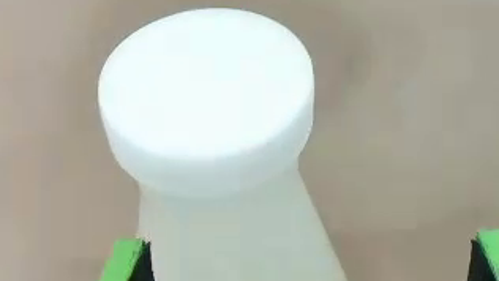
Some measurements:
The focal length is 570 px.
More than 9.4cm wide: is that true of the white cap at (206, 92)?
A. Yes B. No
B

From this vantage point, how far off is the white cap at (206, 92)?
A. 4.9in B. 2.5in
A

